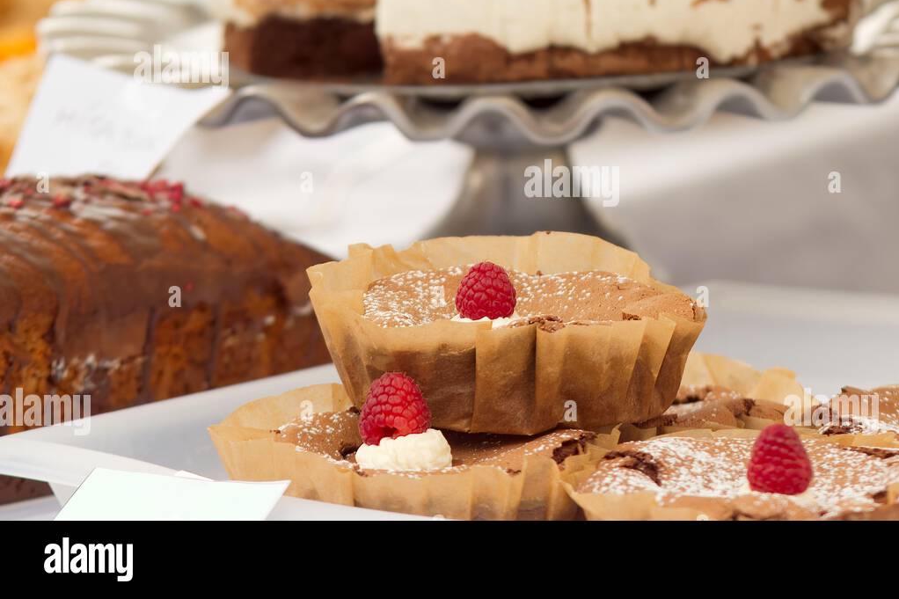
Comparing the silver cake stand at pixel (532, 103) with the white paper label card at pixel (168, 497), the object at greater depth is the silver cake stand.
